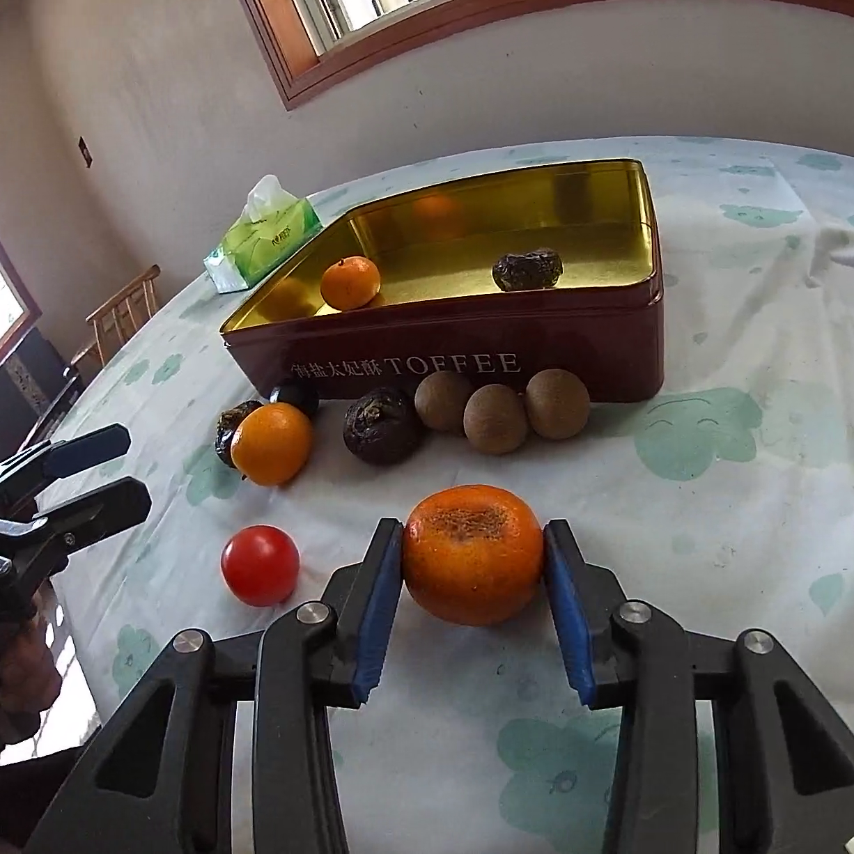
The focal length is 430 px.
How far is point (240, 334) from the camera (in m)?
0.21
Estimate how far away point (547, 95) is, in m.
0.54
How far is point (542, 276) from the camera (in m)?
0.21
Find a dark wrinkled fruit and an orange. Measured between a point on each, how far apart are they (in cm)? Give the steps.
Dark wrinkled fruit: at (532, 270), depth ~ 20.7 cm
Orange: at (470, 540), depth ~ 10.6 cm
Offset in the image plane ~ 11.1 cm
Depth offset = 20.7 - 10.6 = 10.1 cm
Distance = sqrt(offset in the image plane**2 + depth offset**2) = sqrt(11.1**2 + 10.1**2) = 15.0 cm
